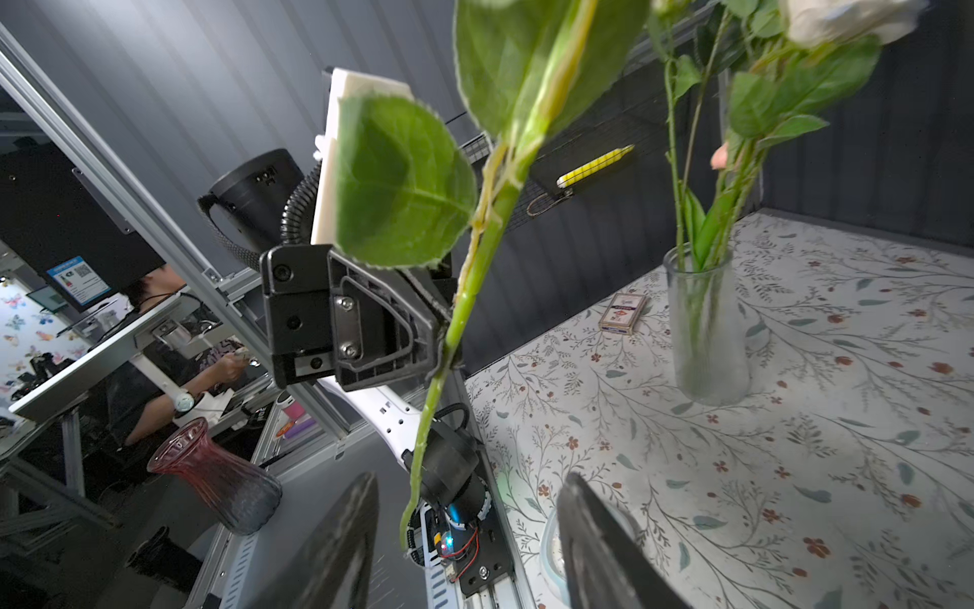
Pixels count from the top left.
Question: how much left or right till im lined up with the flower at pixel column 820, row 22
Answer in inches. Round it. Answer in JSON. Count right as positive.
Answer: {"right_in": 9}

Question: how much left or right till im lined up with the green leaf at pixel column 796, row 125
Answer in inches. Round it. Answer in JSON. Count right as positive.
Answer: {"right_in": 10}

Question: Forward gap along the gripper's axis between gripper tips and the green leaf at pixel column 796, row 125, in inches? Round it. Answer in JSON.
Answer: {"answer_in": 9}

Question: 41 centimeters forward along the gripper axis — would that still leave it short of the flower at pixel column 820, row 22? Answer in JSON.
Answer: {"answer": false}

